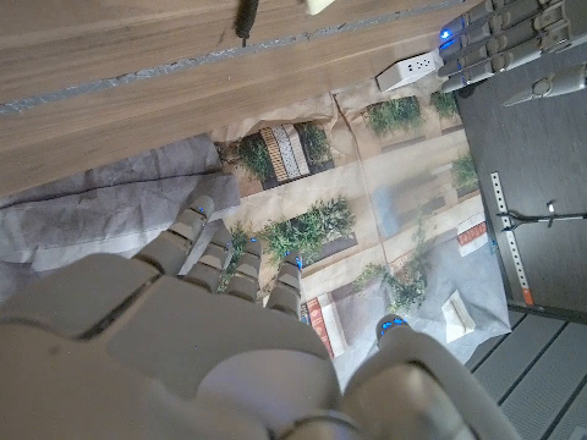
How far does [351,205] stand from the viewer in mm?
723

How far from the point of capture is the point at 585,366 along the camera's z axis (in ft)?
5.725

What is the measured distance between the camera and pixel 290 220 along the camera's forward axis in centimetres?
64.0

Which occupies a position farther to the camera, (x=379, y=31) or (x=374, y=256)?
(x=374, y=256)

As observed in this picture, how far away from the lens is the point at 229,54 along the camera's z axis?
335 millimetres

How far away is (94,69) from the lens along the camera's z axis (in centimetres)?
24.5

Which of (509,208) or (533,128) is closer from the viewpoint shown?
(533,128)

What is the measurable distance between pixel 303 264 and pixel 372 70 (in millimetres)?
484

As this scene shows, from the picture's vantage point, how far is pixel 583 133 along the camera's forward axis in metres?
1.687

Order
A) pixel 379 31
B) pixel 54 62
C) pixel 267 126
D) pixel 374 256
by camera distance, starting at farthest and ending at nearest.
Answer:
pixel 374 256 → pixel 267 126 → pixel 379 31 → pixel 54 62

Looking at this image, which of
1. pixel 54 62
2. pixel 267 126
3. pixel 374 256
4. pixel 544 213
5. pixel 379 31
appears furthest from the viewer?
pixel 544 213

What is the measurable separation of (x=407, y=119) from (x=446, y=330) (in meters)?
0.588

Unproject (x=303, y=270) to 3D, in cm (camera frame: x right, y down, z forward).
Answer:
(2.1, 11.3, 65.4)

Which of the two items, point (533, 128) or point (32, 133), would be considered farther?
point (533, 128)

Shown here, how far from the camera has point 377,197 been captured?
0.764 metres

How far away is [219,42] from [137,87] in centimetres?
10.6

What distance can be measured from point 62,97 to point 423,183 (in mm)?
866

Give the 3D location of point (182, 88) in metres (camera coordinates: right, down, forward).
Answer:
(-0.149, -0.162, 0.357)

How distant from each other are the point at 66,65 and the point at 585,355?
2.601m

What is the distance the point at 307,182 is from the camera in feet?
2.200

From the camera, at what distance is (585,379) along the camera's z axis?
5.517ft

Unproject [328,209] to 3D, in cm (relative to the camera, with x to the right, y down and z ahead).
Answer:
(8.3, -2.2, 69.8)

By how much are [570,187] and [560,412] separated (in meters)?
1.139
